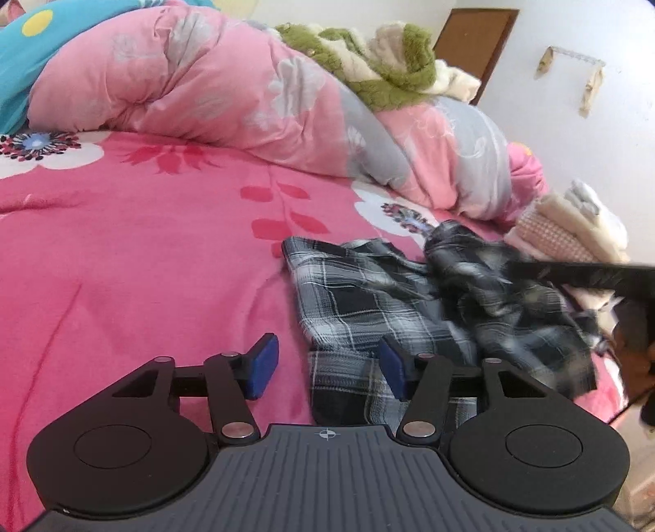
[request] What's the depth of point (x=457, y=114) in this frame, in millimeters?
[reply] 555
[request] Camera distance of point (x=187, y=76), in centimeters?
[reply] 33.7
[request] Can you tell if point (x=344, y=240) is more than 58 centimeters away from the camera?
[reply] no
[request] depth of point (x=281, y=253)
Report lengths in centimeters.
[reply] 27.2
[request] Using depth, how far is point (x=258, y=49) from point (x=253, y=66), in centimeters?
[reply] 3.9
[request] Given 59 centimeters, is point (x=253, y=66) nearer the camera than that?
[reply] yes
